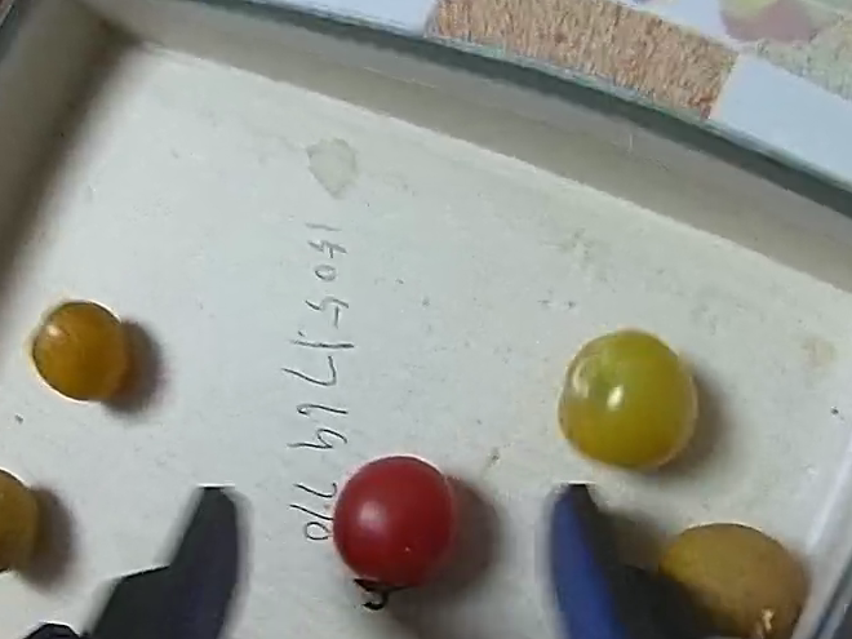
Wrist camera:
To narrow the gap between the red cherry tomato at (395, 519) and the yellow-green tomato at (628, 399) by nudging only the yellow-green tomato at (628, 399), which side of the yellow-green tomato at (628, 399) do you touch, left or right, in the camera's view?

right

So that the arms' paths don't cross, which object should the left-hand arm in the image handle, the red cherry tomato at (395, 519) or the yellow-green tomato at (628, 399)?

the red cherry tomato

